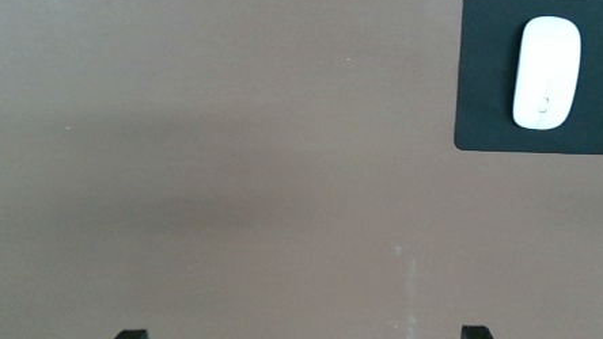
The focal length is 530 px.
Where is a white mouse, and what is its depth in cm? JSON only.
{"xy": [549, 58], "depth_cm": 50.9}
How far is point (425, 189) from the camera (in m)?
0.560
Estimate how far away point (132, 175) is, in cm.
56.4
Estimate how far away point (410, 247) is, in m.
0.573
